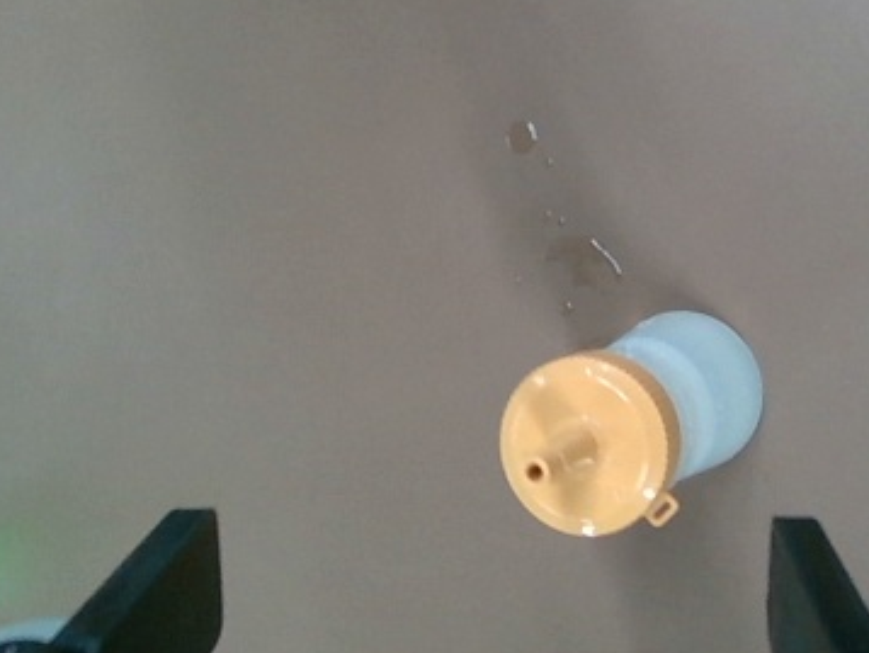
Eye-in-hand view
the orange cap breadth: 5.3 cm
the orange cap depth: 27.6 cm
